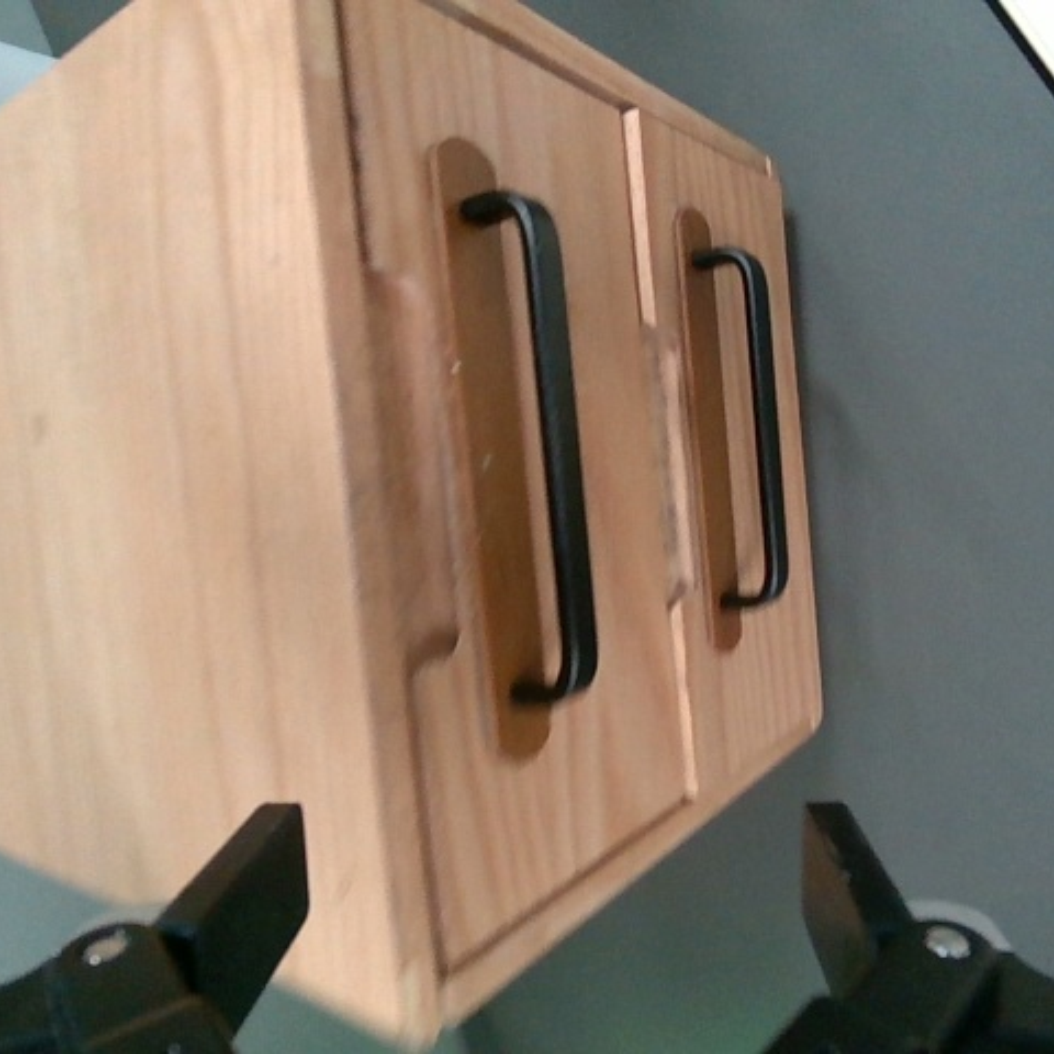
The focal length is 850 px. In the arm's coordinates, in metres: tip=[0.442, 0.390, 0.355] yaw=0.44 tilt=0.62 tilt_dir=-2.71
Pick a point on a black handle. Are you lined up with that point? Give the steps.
Black handle: at (492, 207)
Going straight down, the gripper lands at: (984, 548)
Offset right in the image ≈ -0.086 m
Offset up in the image ≈ 0.138 m
Image right, in the arm's axes = (cos(yaw), sin(yaw)) = (cos(0.44), sin(0.44)) = (0.905, 0.426)
Image up, in the arm's axes = (-sin(yaw), cos(yaw)) = (-0.426, 0.905)
Move = offset right × image right + offset up × image up = -0.086 × (0.905, 0.426) + 0.138 × (-0.426, 0.905) = (-0.137, 0.088) m
Goal = tip + move = (0.442, 0.390) + (-0.137, 0.088) = (0.305, 0.478) m
Distance to move = √((-0.137)² + 0.088²) = 0.163 m
Lined up (within 0.02 m)? 0.163 ≥ 0.02, so no
